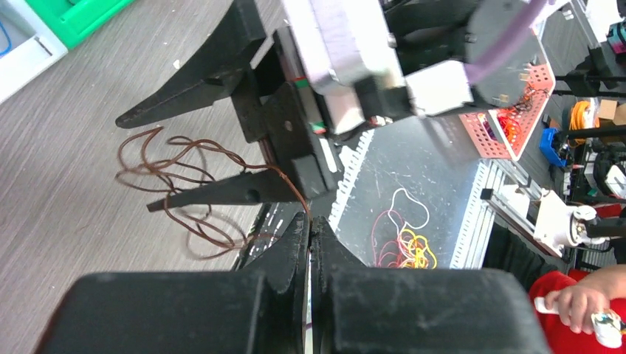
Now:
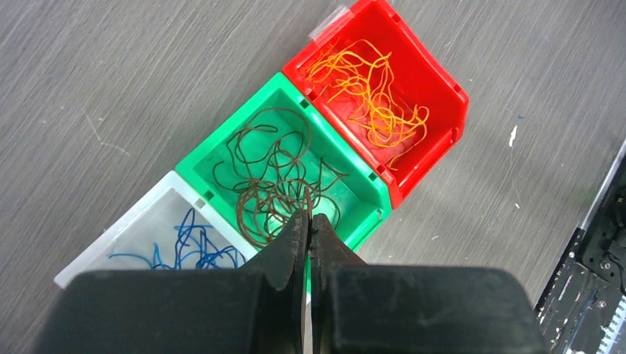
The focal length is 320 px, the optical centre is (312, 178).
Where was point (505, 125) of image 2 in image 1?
out of view
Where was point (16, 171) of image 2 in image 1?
out of view
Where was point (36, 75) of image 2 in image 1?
out of view
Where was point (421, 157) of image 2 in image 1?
out of view
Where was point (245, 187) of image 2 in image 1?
out of view
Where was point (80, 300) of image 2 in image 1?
on the gripper
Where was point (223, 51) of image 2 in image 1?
out of view
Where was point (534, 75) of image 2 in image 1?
out of view
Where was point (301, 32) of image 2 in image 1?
out of view
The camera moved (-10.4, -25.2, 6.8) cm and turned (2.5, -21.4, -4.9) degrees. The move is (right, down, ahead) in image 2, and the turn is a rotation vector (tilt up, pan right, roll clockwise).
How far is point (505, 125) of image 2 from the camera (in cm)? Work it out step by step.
In image 1: out of view, so can't triangulate
Depth ≈ 40.8 cm
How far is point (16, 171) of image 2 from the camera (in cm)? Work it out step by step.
In image 1: out of view, so can't triangulate
Depth ≈ 30.1 cm
